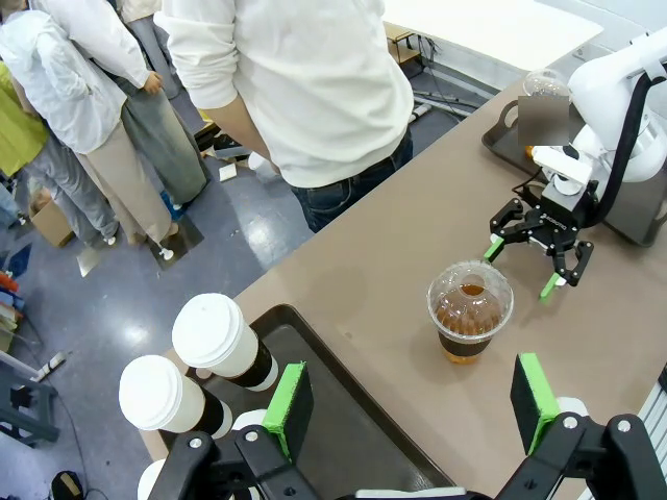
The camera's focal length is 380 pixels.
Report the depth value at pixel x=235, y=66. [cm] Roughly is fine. I'd say 56 centimetres.
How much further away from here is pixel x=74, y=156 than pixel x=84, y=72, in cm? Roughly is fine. My estimate is 60 centimetres.
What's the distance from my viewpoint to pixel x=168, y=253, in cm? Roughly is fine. Its depth is about 195 centimetres.
